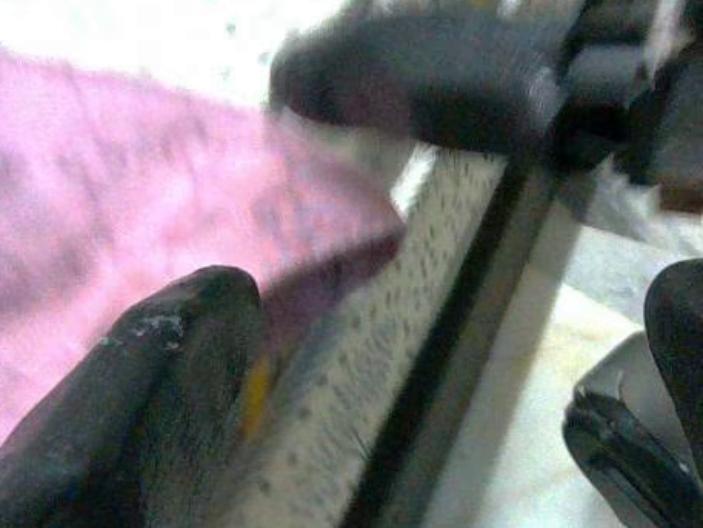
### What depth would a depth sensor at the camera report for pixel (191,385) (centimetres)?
7.5 cm

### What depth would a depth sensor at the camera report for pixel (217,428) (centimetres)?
8.5 cm

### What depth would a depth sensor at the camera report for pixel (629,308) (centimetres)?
64.4 cm

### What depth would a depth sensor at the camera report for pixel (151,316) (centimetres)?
7.8 cm

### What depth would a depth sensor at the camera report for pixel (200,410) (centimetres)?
7.8 cm

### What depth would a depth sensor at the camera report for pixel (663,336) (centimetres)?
9.2 cm

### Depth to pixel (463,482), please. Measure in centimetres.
57.6 cm

